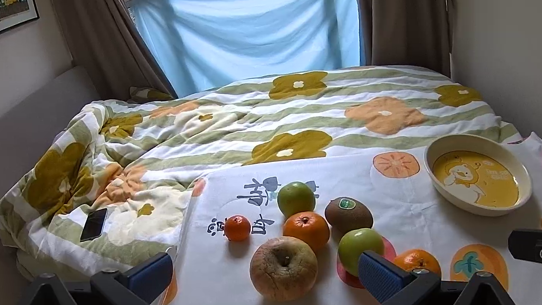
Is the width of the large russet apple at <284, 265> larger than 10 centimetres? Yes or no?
no
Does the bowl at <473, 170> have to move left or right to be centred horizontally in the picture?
left
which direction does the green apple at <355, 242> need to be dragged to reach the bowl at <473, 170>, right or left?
right
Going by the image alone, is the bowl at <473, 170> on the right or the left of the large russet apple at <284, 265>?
right
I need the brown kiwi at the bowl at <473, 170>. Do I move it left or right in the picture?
right
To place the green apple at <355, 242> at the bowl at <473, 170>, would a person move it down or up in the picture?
up
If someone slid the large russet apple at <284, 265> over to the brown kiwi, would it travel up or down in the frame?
up
